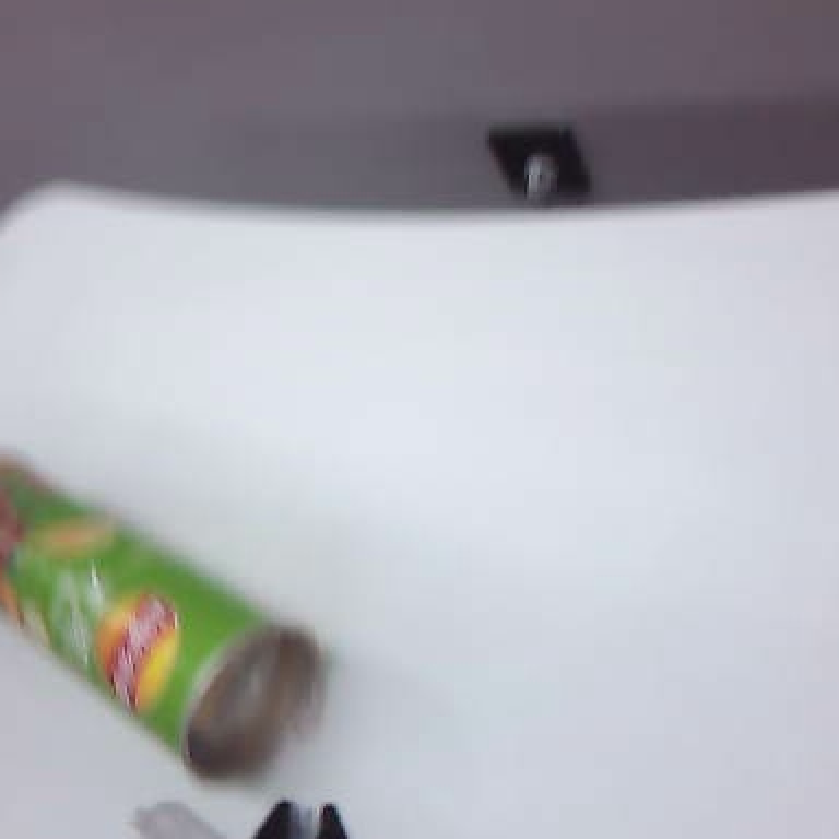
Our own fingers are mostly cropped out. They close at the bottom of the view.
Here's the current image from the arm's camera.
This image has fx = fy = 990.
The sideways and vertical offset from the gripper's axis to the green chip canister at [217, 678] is 6 cm left and 19 cm down.
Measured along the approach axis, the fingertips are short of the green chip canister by 20 cm.
